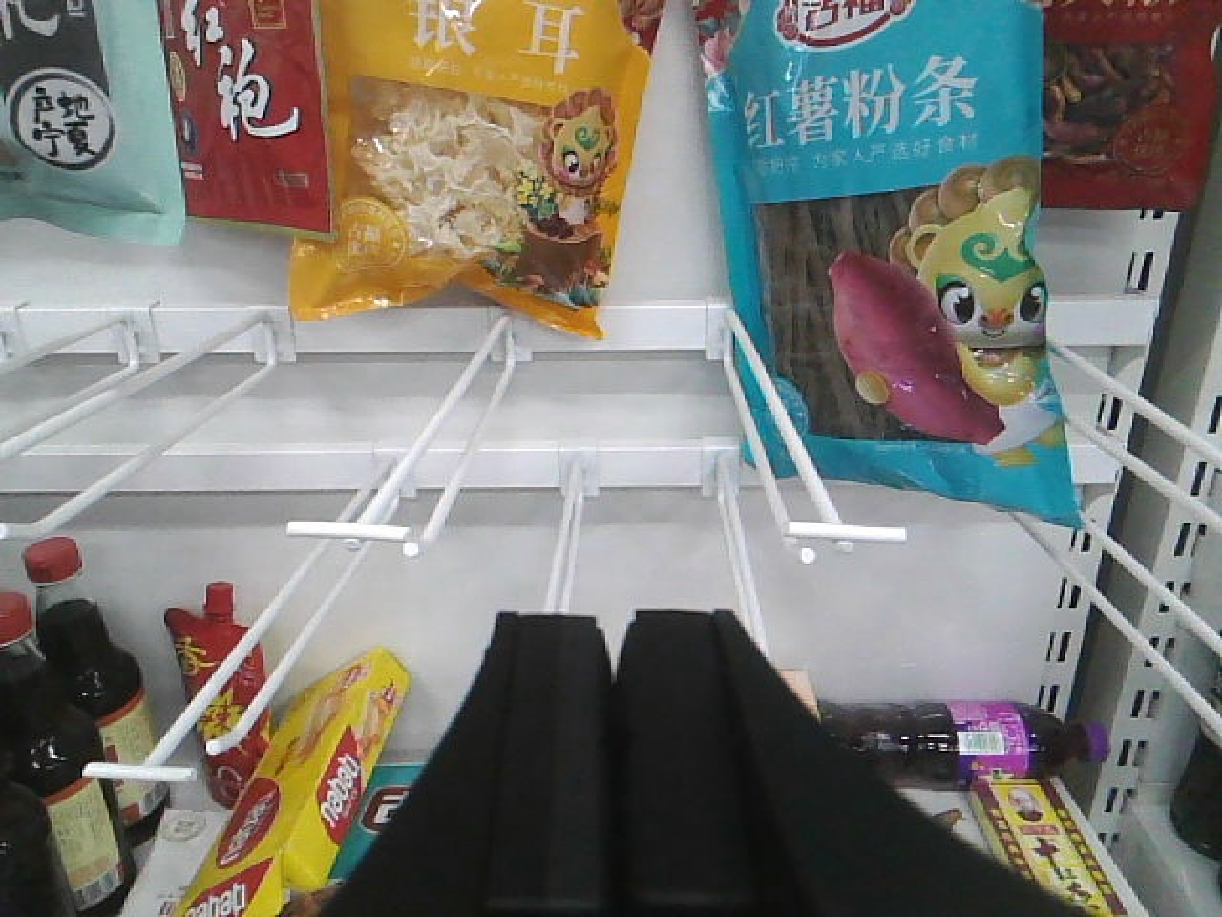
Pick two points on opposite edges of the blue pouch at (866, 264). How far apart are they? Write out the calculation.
Physical span ≈ 17.0 cm
Opposite edges: (730, 275), (1030, 252)
Apparent span = sqrt((1030 - 730)^2 + (275 - 252)^2) = 301 px
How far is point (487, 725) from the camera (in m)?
0.09
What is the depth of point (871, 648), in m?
0.72
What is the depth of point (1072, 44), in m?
0.50
